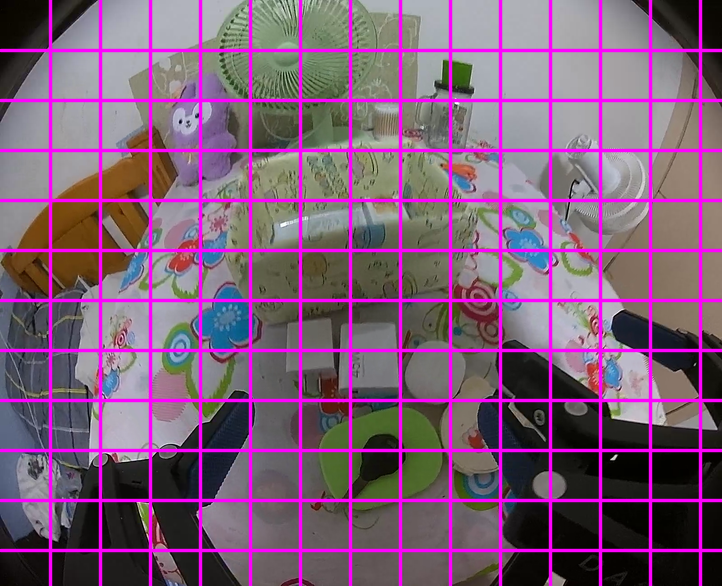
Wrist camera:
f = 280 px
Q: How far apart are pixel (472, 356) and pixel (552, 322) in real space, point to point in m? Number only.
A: 0.111
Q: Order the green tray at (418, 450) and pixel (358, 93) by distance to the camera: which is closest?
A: green tray at (418, 450)
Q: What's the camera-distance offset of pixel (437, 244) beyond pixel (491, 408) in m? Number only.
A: 0.120
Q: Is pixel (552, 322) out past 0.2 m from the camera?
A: Yes.
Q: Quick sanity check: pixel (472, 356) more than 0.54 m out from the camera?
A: No.
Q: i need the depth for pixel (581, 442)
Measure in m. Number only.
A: 0.044
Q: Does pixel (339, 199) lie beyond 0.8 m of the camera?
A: No.
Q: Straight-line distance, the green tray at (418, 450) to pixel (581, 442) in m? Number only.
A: 0.164
